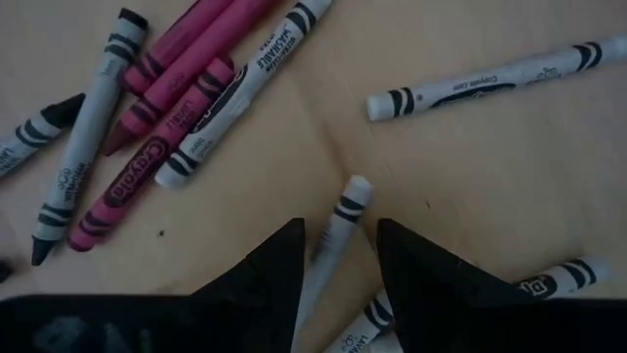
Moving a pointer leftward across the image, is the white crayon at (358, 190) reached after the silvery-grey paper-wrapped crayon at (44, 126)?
no
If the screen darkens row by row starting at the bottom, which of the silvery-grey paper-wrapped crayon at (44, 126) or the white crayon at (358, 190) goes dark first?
the white crayon
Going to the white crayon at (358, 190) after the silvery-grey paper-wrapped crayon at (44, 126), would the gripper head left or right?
right
